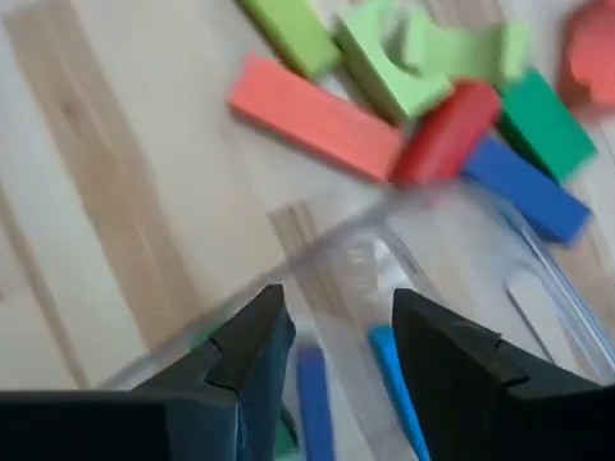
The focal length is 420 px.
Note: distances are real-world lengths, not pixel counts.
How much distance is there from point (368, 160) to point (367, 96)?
38mm

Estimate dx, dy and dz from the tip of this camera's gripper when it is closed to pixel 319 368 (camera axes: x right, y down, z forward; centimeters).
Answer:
(-0.3, 5.6, 11.6)

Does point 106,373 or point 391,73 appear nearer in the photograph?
point 391,73

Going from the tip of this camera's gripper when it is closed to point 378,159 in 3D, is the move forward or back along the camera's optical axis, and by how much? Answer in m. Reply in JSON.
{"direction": "forward", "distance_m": 0.106}

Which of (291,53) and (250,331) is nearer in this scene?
(250,331)

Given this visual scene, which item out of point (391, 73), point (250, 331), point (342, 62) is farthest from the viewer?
point (342, 62)

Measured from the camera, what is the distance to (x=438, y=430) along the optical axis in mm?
78

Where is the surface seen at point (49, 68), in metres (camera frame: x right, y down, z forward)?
(-0.137, -0.086, 0.218)

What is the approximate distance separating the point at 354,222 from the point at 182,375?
0.580ft

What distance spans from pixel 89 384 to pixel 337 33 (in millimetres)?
228

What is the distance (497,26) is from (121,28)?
196mm

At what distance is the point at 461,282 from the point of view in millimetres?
236

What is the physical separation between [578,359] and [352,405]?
13.5 centimetres

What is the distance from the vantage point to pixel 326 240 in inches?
9.05

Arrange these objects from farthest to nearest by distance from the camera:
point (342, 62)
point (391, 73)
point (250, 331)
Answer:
point (342, 62) > point (391, 73) > point (250, 331)

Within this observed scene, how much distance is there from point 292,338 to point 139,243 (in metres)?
0.10

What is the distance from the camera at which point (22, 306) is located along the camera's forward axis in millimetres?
220

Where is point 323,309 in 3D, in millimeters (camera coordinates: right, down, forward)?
(9, 44, 231)

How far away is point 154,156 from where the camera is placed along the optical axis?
223 millimetres

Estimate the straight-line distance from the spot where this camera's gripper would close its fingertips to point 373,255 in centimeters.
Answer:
12.6

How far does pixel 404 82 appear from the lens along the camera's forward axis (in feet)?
0.66

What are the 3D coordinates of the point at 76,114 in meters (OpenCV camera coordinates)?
(-0.124, -0.062, 0.219)

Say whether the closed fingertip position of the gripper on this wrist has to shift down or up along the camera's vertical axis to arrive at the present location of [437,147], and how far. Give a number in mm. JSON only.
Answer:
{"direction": "up", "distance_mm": 59}

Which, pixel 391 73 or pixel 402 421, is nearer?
pixel 391 73

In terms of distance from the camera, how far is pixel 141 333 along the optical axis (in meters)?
0.23

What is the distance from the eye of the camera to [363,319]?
0.23 metres

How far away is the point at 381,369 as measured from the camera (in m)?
0.23
